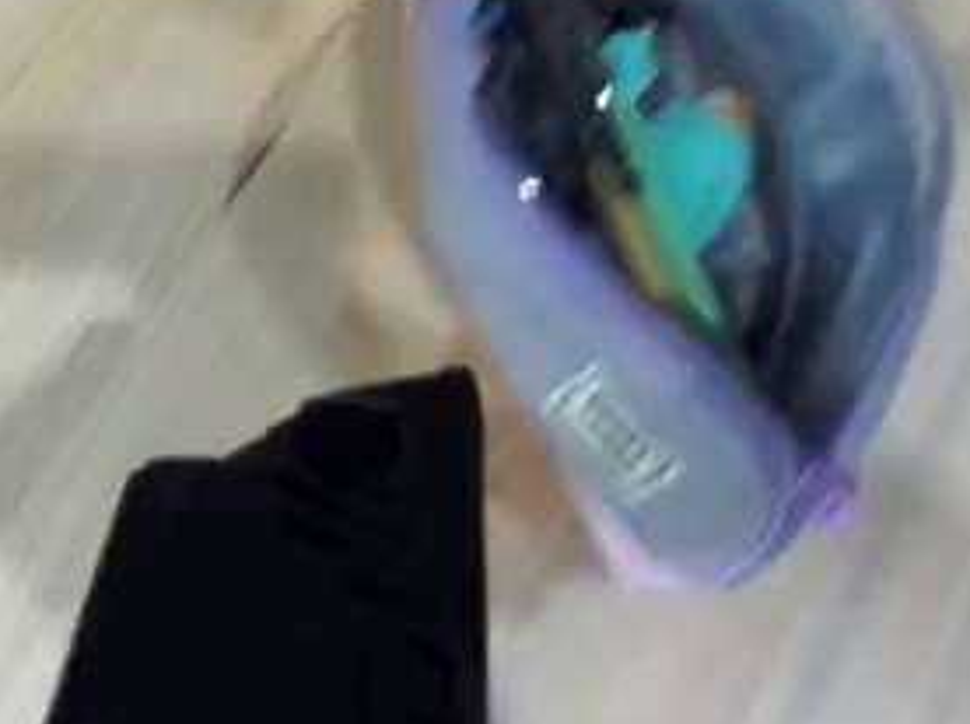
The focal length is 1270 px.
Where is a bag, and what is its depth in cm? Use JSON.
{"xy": [772, 92], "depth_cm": 37.4}
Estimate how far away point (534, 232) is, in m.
0.33
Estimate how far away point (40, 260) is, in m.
0.36
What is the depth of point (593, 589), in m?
0.40
